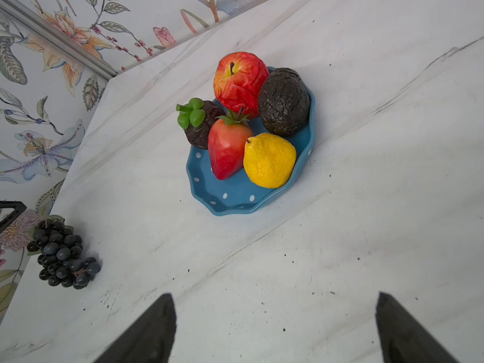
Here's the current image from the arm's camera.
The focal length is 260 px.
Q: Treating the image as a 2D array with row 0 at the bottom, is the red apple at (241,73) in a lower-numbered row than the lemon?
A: no
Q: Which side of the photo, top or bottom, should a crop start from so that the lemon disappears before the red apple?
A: bottom
